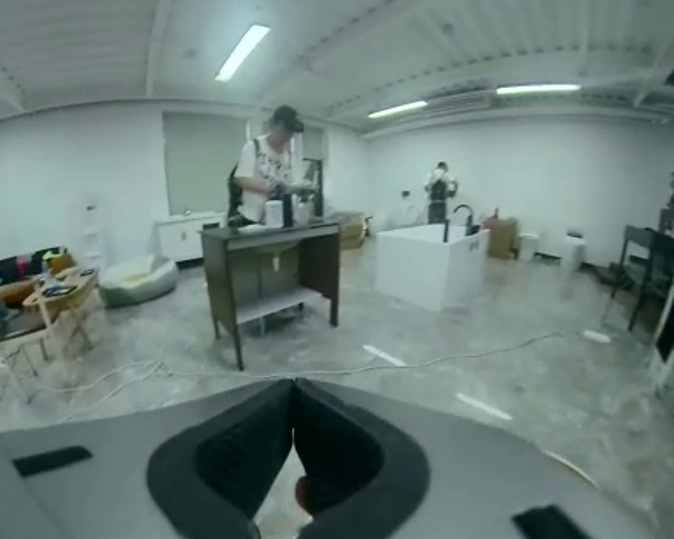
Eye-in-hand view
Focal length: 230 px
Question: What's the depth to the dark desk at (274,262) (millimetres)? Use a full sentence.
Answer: The distance between the lens and the dark desk at (274,262) is 1364 millimetres.

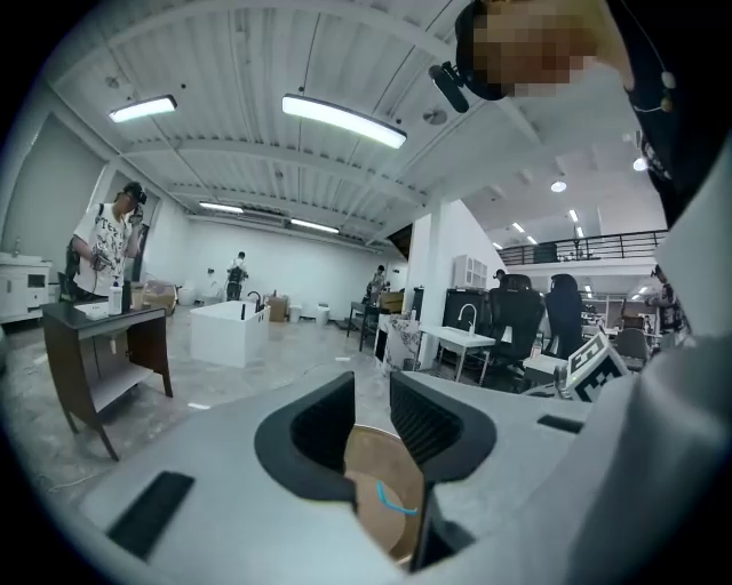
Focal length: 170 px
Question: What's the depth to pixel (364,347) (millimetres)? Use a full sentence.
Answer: The distance between the lens and pixel (364,347) is 3181 millimetres.

